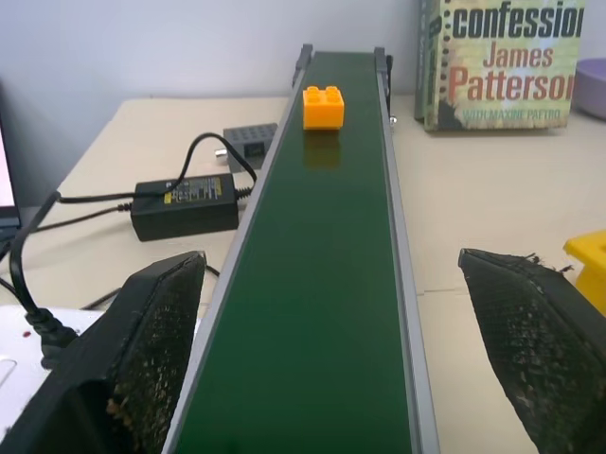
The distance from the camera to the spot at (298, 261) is 19.9 cm.
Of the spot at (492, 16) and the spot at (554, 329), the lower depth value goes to the spot at (554, 329).
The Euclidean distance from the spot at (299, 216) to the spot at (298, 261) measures 3.9 cm.
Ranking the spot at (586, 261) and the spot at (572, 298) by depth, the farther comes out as the spot at (586, 261).
